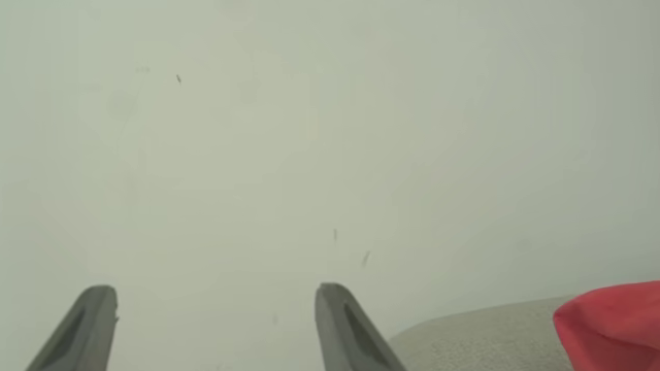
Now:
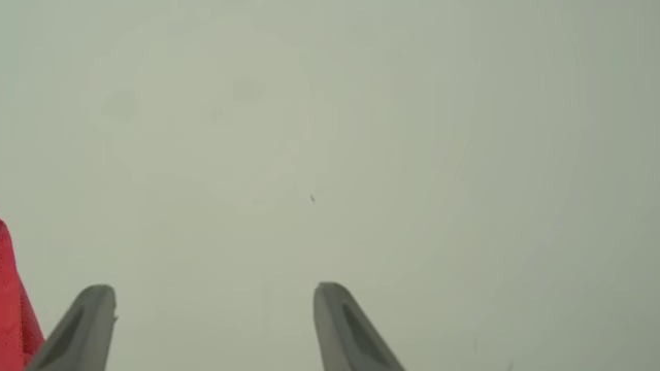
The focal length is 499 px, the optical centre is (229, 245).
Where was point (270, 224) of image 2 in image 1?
[133, 111]
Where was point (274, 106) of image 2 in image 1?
out of view
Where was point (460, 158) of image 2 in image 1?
[328, 43]
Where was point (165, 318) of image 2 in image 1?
[23, 216]
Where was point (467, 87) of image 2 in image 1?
out of view
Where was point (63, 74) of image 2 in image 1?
out of view
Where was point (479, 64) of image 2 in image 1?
out of view
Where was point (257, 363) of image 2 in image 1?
[124, 260]
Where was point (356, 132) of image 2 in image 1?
[223, 9]
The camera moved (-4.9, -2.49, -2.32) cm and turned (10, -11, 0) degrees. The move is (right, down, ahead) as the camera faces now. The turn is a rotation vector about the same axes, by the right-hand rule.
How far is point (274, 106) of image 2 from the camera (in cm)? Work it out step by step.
Match in image 1: out of view, so can't triangulate
Depth ≈ 60.0 cm
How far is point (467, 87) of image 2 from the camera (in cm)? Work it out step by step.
Match in image 1: out of view, so can't triangulate
Depth ≈ 53.5 cm
